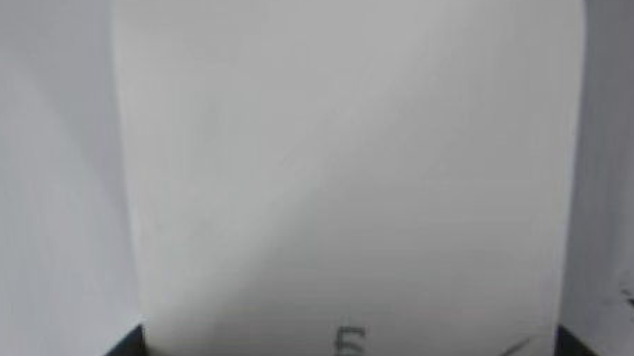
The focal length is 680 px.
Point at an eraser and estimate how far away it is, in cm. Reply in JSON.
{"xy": [351, 191], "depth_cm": 9.2}
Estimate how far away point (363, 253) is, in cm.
9.4
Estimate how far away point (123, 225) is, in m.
0.13
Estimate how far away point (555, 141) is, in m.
0.09
